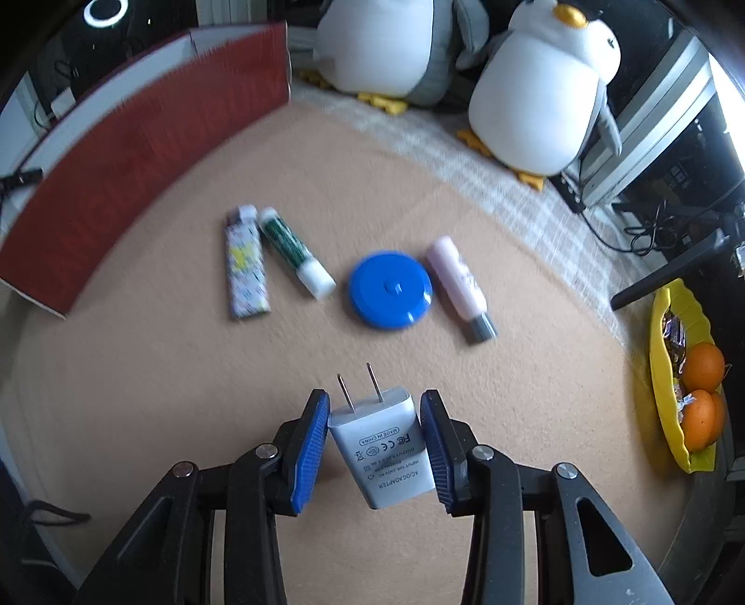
Operator: Set the gripper width for the blue round disc at <389, 286>: how wide is it? (Unit: mm) Return JSON.
Robot: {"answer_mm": 51}
Operator: How far does the camera sit from the blue round disc at <389, 286>? (Unit: mm) Return JSON.
Robot: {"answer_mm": 172}
